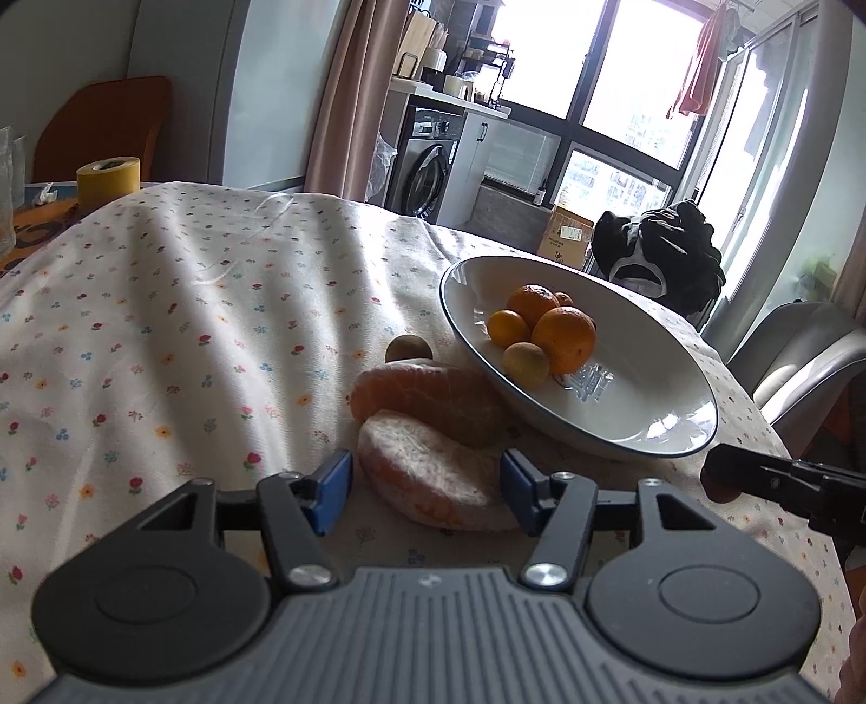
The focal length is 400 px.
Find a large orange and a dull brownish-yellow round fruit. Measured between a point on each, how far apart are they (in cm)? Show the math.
Large orange: at (563, 331), depth ≈ 23.4 cm
Dull brownish-yellow round fruit: at (524, 360), depth ≈ 22.7 cm
Difference across the image ≈ 3.2 cm
Depth difference = 23.4 - 22.7 = 0.7 cm
Straight-line distance = √(difference across the image² + depth difference²) = √(3.2² + 0.7²) = 3.3 cm
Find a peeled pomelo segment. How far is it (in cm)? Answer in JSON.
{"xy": [440, 482], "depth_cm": 14.7}
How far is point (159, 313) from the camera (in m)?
0.204
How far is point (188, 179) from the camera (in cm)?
78.4
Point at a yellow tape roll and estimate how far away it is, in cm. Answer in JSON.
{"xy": [109, 179], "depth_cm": 28.9}
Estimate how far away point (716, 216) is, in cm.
139.7
